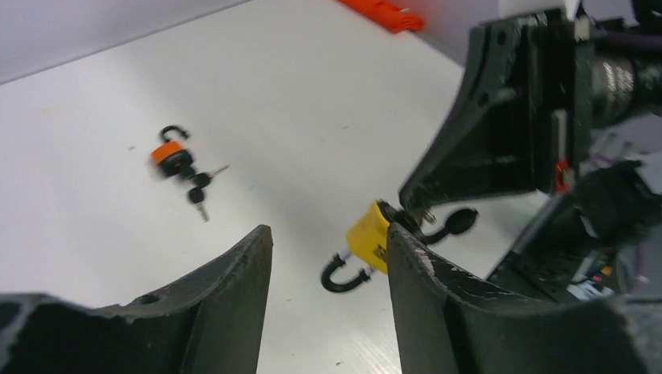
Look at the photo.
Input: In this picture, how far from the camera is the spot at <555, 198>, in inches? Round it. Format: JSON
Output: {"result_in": 21}
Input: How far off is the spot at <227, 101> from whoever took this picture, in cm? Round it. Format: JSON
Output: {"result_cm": 57}
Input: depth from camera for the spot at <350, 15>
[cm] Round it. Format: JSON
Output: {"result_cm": 76}
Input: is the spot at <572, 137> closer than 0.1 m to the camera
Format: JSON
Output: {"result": false}
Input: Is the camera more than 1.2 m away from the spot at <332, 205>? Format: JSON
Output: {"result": false}
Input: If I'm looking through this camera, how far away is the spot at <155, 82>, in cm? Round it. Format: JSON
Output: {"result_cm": 58}
